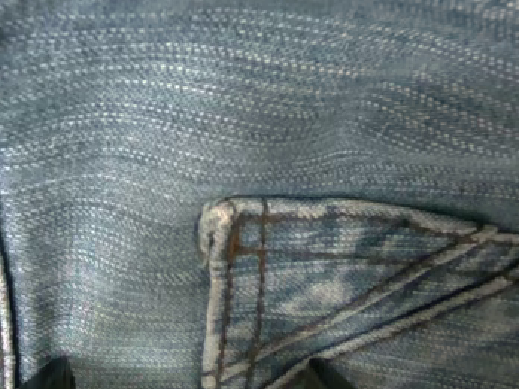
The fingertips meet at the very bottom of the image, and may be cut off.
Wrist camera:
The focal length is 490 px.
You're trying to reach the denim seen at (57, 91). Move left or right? Left, that's it.
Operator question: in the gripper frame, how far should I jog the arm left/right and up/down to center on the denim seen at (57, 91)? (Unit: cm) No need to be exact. Shift 2 cm to the left and 5 cm up.
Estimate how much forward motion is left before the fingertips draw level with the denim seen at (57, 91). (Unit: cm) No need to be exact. I'd say 1 cm.
